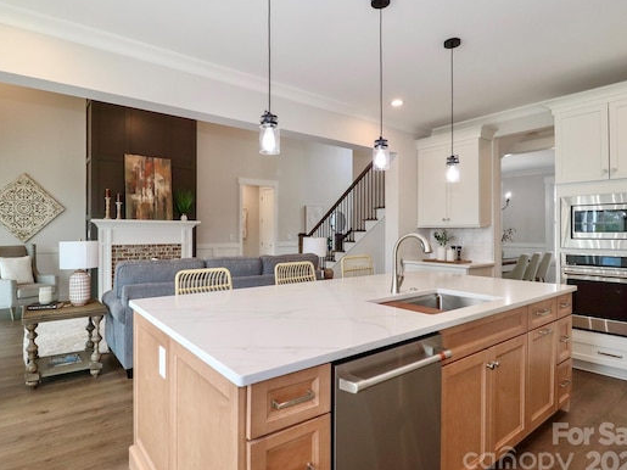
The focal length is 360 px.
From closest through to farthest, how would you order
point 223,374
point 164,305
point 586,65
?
point 223,374 < point 164,305 < point 586,65

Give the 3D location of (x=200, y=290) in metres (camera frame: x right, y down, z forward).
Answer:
(-0.90, 0.44, 2.80)

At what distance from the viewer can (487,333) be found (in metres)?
1.86

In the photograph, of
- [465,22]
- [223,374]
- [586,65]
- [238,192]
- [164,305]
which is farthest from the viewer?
[238,192]

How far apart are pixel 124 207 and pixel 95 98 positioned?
3.58m

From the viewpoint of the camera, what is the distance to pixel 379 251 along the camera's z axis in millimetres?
6248

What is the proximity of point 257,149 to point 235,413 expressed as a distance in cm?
752

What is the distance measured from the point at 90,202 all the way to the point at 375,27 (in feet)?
17.4

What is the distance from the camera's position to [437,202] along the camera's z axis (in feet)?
16.7

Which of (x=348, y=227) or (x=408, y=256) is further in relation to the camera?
(x=348, y=227)

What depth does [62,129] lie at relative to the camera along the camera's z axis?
6009 millimetres

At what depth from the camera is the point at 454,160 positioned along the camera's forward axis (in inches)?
122

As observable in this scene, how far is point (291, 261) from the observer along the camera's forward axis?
413cm

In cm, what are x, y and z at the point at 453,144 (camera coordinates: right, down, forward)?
(180, -118, 486)

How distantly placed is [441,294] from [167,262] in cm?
242

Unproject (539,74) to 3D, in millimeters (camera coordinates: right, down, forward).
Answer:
(2147, -1530, 3625)

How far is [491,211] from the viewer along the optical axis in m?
4.91

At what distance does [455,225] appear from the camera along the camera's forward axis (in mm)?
4904

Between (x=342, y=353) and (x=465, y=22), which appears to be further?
(x=465, y=22)

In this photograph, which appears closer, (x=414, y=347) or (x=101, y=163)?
(x=414, y=347)

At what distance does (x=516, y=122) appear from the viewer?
465cm

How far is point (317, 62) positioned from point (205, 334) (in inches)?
107

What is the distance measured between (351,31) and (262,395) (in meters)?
2.65
